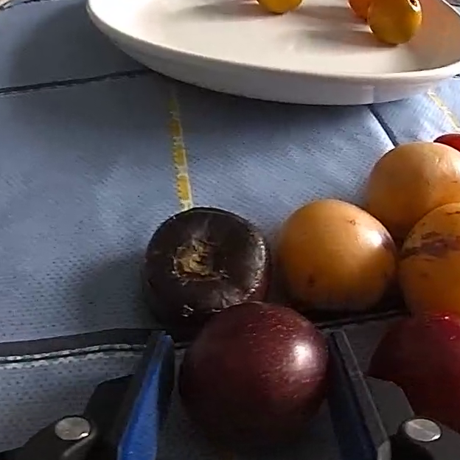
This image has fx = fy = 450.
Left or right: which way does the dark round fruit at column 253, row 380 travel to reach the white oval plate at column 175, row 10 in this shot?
left

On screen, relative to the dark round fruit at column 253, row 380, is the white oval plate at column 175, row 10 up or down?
up

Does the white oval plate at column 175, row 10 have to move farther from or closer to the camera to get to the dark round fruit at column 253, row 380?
closer

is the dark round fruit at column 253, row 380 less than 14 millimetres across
no

